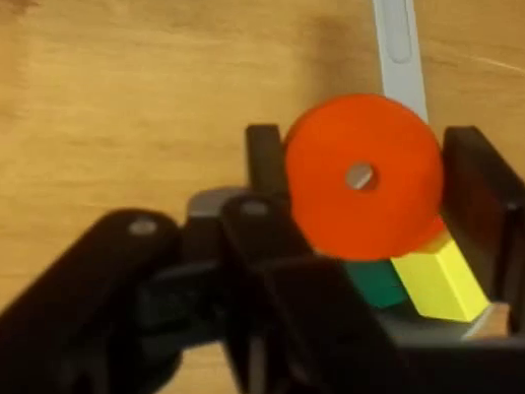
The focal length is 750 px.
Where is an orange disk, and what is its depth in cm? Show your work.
Location: (366, 172)
Edge pixels: (355, 94), (375, 259)
Size in the image = sqrt((375 - 355)**2 + (259 - 94)**2) = 166 px
Actual size ~ 3.7 cm
Depth = focal length * actual size / size in the image = 750 * 3.7 / 166 = 16.7 cm
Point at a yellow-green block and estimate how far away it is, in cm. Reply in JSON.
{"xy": [438, 278], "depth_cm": 30.9}
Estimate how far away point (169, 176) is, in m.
0.341
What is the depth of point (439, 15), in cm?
38.7
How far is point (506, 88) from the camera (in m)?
0.400
